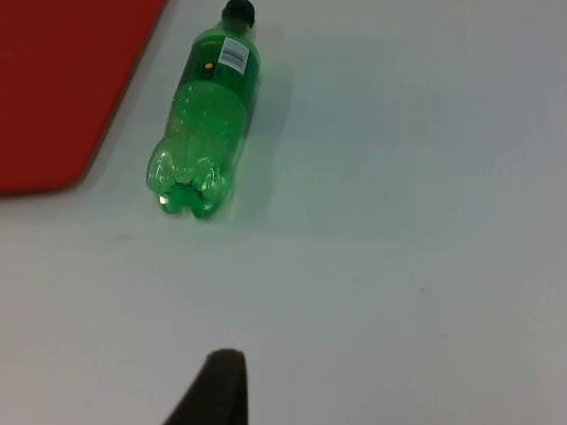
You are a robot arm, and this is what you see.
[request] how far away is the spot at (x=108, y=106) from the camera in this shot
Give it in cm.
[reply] about 58.4 cm
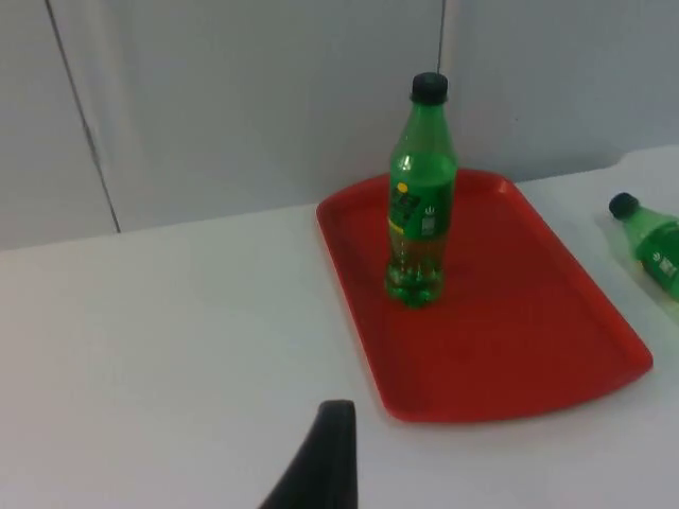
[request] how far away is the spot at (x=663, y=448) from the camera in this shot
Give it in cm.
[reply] about 54.1 cm
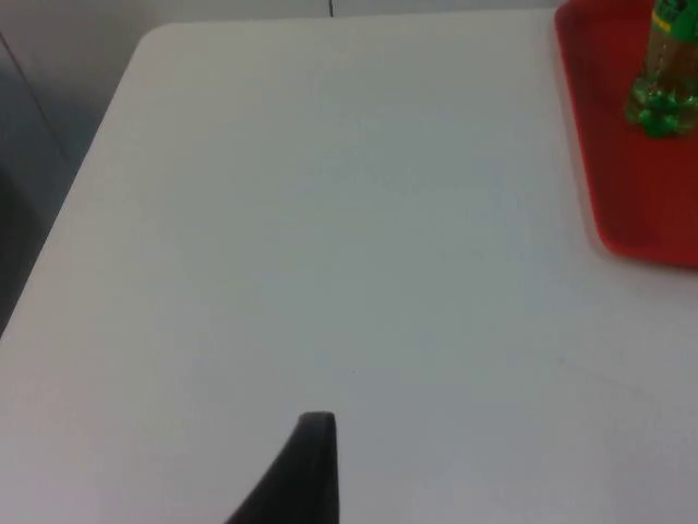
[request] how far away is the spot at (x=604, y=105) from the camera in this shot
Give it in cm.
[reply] about 60.9 cm
